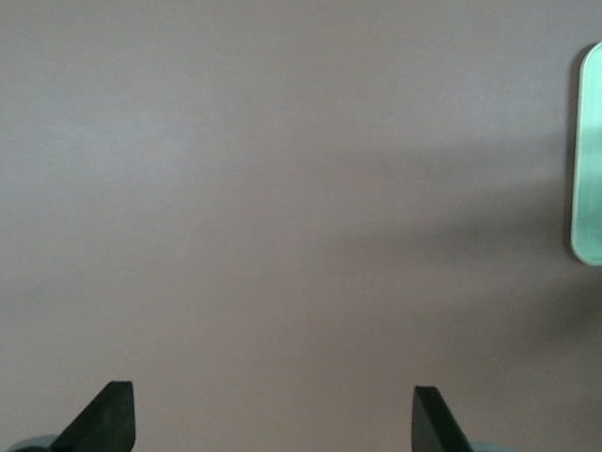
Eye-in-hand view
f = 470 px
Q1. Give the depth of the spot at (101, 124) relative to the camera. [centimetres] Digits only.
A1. 53.6

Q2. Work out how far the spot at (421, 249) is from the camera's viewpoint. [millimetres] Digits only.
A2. 576

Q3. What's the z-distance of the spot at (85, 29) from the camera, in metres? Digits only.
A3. 0.520

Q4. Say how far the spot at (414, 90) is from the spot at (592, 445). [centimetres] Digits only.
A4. 53.2

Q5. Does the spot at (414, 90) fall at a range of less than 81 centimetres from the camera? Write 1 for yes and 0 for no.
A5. 1

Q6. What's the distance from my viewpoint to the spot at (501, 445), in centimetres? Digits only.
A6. 62.1

